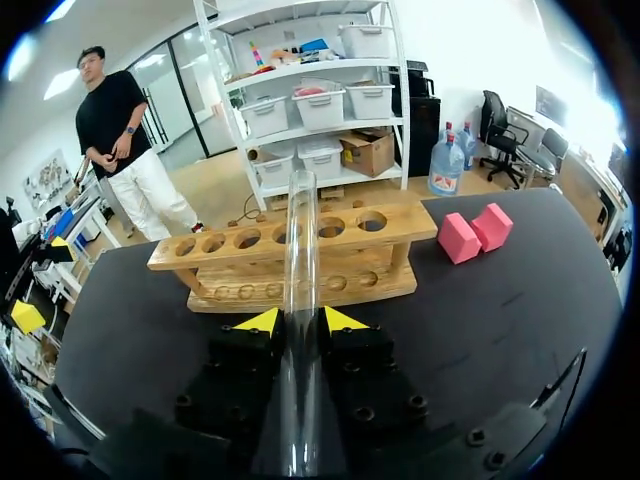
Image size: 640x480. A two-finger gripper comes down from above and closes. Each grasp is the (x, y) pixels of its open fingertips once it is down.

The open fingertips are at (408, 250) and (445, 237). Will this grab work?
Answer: No

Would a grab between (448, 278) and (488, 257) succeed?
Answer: No

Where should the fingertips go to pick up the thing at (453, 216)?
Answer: [[432, 229], [484, 257]]

